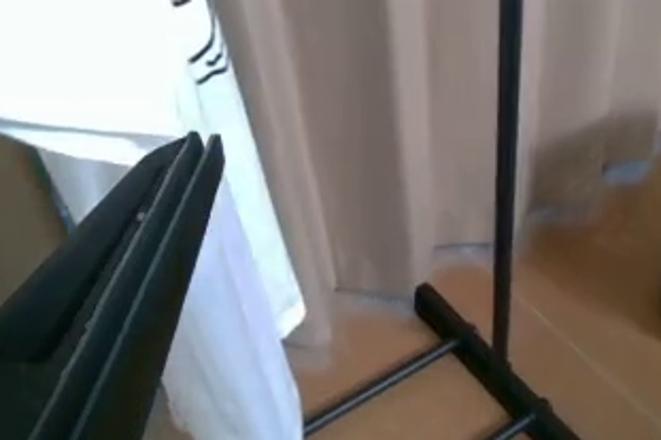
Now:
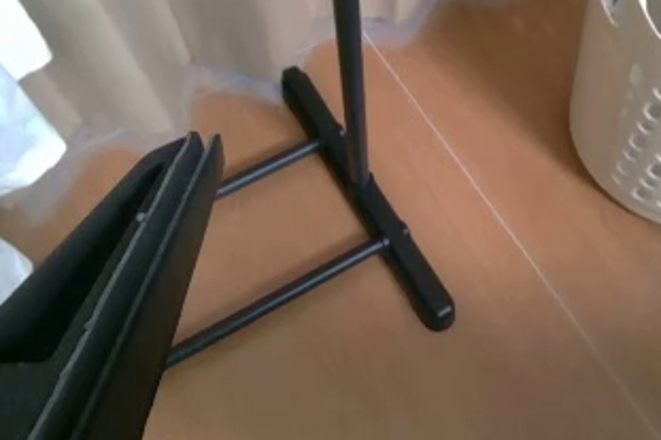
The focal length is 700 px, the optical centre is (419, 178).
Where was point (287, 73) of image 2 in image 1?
[420, 288]
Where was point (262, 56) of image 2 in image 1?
[403, 270]
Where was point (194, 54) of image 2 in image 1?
[342, 279]
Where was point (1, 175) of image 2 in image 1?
[270, 329]
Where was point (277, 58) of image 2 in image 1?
[413, 274]
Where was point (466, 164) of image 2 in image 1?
[584, 351]
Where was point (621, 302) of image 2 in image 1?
out of view
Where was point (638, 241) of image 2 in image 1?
out of view
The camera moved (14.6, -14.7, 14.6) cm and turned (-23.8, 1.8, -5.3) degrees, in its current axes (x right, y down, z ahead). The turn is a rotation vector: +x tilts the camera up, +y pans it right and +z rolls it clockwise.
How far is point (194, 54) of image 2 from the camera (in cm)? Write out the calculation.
Same point in image 1: (342, 279)
Lens distortion: small
With the camera's turn undone = (342, 279) rotated by (23.8, -1.8, 5.3) degrees = (321, -26)
Shift in x = 321 - 194 = 127 px
Pixels from centre = 321 - 419 = -98 px
Depth = (focal length × move right - pixels from centre × move ahead) / shift = (700 × 14.6 - (-98) × 14.6) / 127 = (10220 - (-1430.8)) / 127 = 11650.8 / 127 = 91.7 cm
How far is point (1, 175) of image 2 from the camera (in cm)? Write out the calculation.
Same point in image 1: (270, 329)
Lens distortion: small
With the camera's turn undone = (270, 329) rotated by (23.8, -1.8, 5.3) degrees = (246, 19)
Shift in x = 246 - 1 = 245 px
Pixels from centre = 246 - 419 = -173 px
Depth = (focal length × move right - pixels from centre × move ahead) / shift = (700 × 14.6 - (-173) × 14.6) / 245 = (10220 - (-2525.8)) / 245 = 12745.8 / 245 = 52.0 cm
